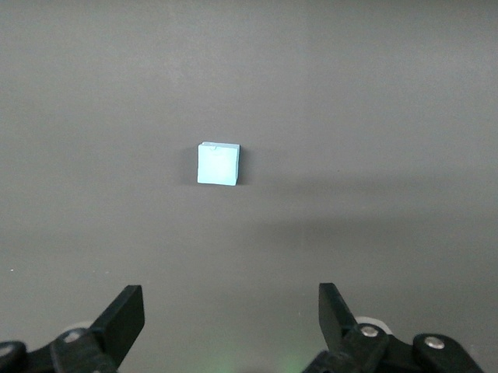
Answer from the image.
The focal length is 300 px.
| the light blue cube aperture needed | 6.1 centimetres |
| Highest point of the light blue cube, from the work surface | 5.8 centimetres |
